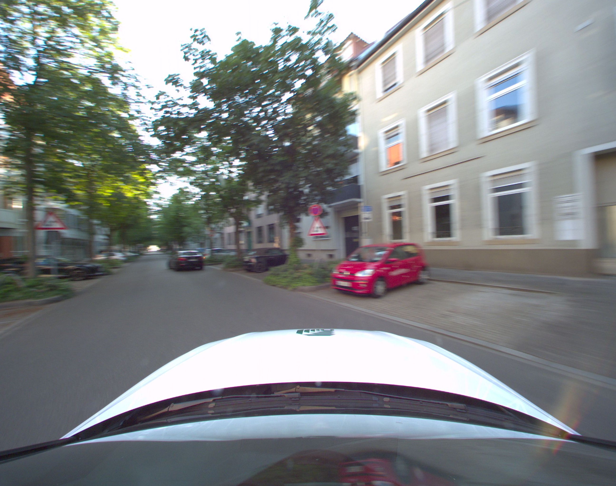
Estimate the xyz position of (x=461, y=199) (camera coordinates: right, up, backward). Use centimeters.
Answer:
(627, 177, -971)

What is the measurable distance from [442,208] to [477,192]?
1034cm

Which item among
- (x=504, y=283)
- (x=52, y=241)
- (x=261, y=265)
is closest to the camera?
(x=504, y=283)

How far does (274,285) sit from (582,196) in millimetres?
10432

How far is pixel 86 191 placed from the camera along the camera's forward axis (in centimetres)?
1605

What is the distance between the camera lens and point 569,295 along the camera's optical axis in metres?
5.38

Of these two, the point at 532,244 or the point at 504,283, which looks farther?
the point at 532,244

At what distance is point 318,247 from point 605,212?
45.6 feet

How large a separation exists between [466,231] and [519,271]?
2.25m

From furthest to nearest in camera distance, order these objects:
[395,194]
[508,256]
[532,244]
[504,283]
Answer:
[395,194]
[508,256]
[532,244]
[504,283]

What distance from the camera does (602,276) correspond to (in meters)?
6.80

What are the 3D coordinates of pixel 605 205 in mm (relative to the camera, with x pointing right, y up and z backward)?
(8861, 1078, -6966)

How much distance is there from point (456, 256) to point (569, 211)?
3599mm

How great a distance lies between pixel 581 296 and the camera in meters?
5.29

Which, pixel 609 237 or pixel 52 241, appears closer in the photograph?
pixel 609 237

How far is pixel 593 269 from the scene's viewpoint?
7.04m

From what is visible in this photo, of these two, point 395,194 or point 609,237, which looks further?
point 395,194

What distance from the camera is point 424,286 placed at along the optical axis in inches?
295

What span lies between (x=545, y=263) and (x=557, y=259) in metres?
0.33

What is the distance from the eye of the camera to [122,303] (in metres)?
6.93

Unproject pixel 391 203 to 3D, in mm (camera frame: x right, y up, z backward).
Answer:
(4369, 2053, -12682)

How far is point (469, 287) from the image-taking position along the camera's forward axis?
697 centimetres

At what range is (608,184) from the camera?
6.95m
